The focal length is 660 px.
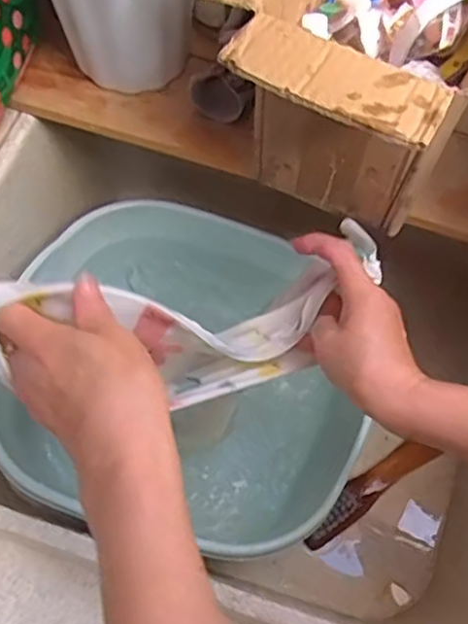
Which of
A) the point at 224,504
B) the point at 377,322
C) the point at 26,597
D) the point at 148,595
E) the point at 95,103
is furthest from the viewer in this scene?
the point at 224,504

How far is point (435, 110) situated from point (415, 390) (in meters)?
0.156

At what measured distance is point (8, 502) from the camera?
1.676 feet

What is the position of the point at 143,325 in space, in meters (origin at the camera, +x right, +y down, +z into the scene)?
(-0.055, 0.010, 0.407)

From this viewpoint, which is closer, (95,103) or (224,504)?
(95,103)

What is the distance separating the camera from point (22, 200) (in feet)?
1.928

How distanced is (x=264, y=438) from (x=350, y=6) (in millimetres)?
390

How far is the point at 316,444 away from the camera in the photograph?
26.16 inches

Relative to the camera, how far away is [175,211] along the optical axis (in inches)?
25.13

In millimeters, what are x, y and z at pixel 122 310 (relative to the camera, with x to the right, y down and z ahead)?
(-65, 1, 391)

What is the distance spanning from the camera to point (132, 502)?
276mm

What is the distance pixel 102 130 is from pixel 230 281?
0.202 meters

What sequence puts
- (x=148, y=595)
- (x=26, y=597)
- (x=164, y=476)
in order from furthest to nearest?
(x=26, y=597) > (x=164, y=476) > (x=148, y=595)

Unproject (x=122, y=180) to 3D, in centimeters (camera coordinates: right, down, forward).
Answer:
(-12.6, -14.8, 78.5)

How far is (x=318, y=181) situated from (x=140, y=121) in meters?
0.162

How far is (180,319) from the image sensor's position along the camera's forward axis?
40.6 centimetres

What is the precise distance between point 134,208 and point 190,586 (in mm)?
433

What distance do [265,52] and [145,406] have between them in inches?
7.80

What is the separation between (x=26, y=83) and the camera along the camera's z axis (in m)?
0.581

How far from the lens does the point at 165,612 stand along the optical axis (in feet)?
0.822

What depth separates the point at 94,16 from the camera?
1.649 feet

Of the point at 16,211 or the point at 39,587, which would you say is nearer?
the point at 39,587

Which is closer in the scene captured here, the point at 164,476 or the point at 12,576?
the point at 164,476
